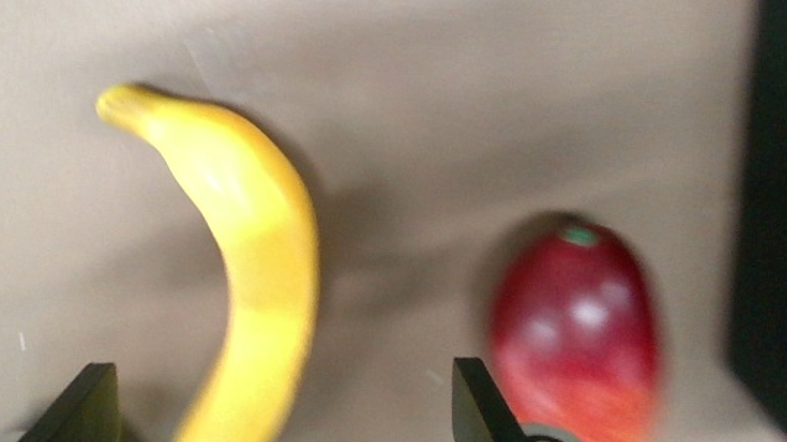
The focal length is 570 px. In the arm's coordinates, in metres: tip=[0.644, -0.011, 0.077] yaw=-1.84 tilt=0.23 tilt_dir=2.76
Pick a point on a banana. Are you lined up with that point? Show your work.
Banana: at (245, 284)
Where the gripper would land: (299, 279)
Error right in the picture ≈ -0.020 m
Error up in the picture ≈ -0.001 m
Picture right, in the arm's axes = (cos(yaw), sin(yaw)) = (cos(-1.84), sin(-1.84)) = (-0.266, -0.964)
Picture up, in the arm's axes = (-sin(yaw), cos(yaw)) = (0.964, -0.266)
Move = error right · picture right + error up · picture up = -0.020 · (-0.266, -0.964) + (-0.001) · (0.964, -0.266) = (0.004, 0.020) m
New position = tip + move = (0.644, -0.011) + (0.004, 0.020) = (0.648, 0.009) m
Distance to move = √(0.004² + 0.020²) = 0.02040 m
Lined up (within 0.02 m)? 0.02040 ≥ 0.02, so no
